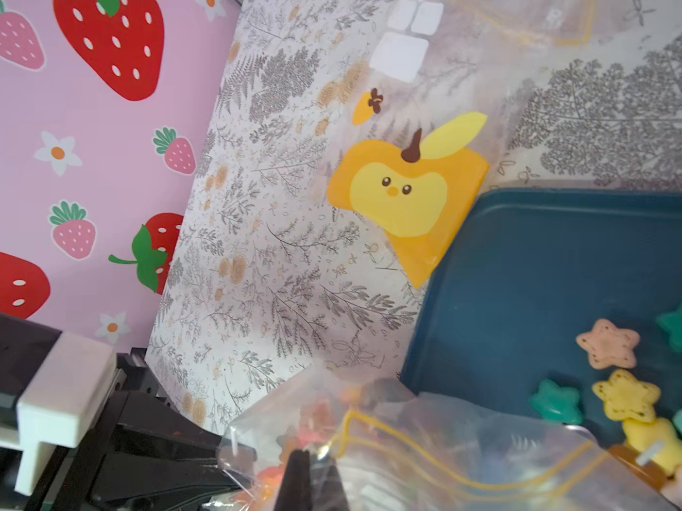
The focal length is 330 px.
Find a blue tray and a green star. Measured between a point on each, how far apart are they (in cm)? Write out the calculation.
Blue tray: at (555, 259), depth ≈ 20.2 cm
Green star: at (555, 401), depth ≈ 18.1 cm
Offset in the image plane ≈ 7.7 cm
Depth offset = 20.2 − 18.1 = 2.1 cm
Total distance = √(offset in the image plane² + depth offset²) = √(7.7² + 2.1²) = 8.0 cm
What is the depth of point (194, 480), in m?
0.17
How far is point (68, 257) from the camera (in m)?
0.60
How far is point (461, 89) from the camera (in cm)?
27.4
